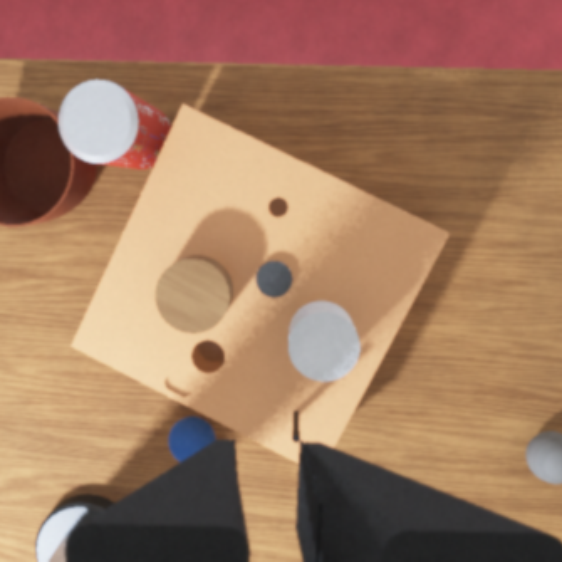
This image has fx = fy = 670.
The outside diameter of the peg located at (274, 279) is 0.027m.
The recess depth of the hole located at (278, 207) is 0.016m.
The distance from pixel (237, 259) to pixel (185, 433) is 0.158m.
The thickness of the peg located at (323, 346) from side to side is 0.047m.
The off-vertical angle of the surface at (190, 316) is 90 deg.
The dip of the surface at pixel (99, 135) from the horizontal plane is 0 deg.
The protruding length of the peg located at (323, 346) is 0.045m.
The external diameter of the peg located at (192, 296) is 0.053m.
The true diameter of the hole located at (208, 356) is 0.025m.
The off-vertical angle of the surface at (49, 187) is 90 deg.
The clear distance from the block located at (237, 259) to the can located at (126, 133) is 0.006m.
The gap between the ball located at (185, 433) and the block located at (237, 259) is 0.023m.
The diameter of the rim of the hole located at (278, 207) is 0.014m.
